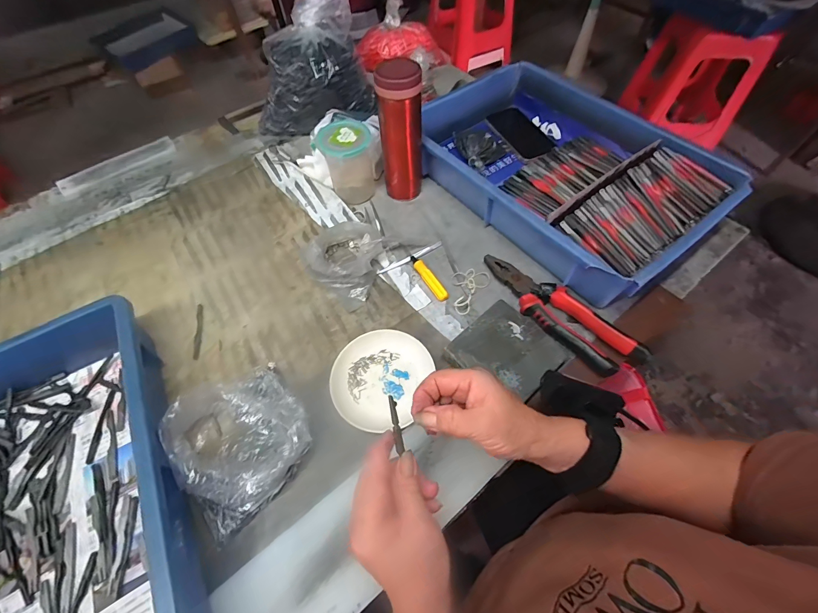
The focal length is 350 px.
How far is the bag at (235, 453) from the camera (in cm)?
37.0
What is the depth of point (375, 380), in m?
0.400
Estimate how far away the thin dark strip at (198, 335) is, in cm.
46.4
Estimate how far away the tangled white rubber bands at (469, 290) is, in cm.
48.1
